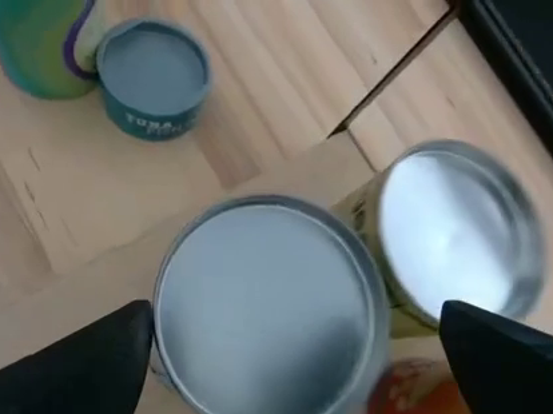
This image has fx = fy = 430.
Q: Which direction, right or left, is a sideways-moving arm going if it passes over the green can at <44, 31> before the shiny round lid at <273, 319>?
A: right
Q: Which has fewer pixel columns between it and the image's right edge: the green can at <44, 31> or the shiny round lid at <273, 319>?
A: the shiny round lid
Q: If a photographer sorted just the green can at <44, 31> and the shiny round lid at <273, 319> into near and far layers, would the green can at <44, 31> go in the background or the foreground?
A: the background
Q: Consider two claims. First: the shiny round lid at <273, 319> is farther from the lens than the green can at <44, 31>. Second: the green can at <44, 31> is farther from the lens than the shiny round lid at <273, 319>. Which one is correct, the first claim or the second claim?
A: the second claim
